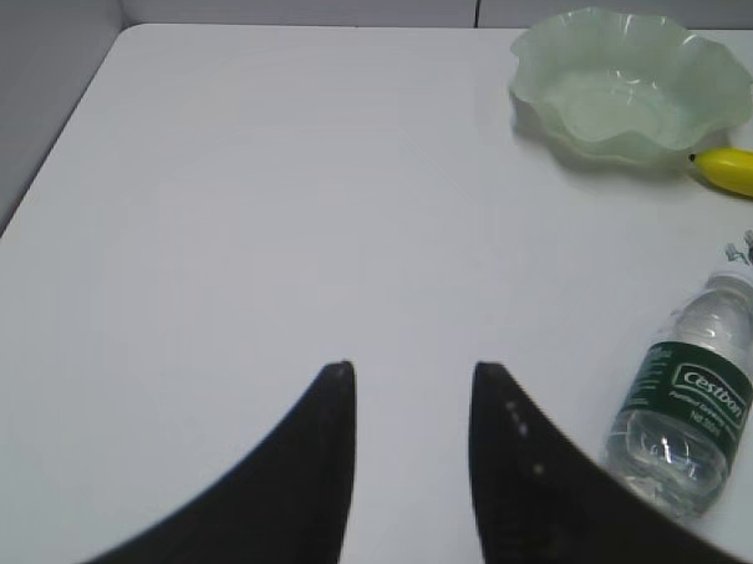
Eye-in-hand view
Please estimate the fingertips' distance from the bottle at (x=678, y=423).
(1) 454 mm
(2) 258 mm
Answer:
2
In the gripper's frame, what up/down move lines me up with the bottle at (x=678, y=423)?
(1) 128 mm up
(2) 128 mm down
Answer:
2
